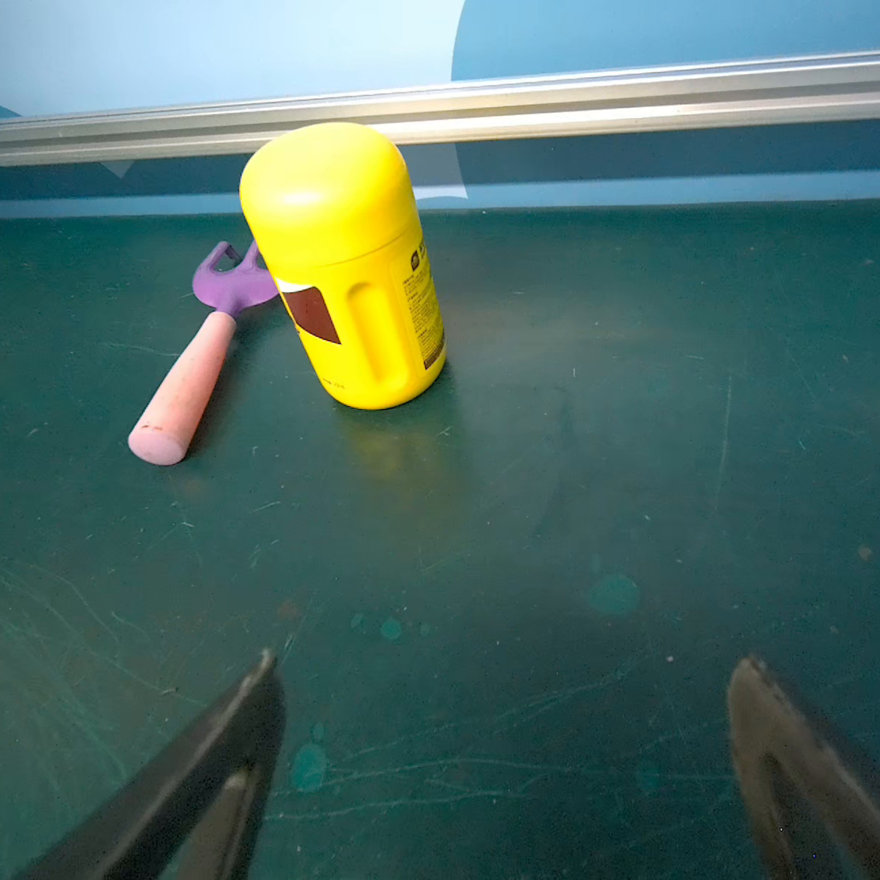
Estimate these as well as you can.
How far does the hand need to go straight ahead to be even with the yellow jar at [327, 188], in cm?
15.3
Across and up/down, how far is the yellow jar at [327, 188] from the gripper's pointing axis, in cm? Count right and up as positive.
[-6.9, 7.8]
